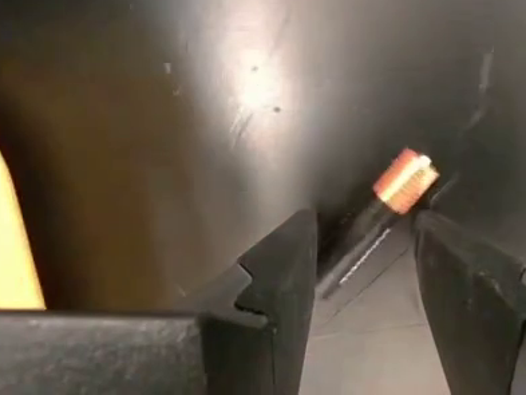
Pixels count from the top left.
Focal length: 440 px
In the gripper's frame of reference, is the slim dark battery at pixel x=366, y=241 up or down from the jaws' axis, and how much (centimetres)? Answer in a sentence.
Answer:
For the arm to point straight at the slim dark battery at pixel x=366, y=241, its up/down shift in the gripper's own frame is 0.5 cm down.
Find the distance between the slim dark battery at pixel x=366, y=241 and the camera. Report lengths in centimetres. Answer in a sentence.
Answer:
Along the camera's viewing axis, the slim dark battery at pixel x=366, y=241 is 11.6 cm out.
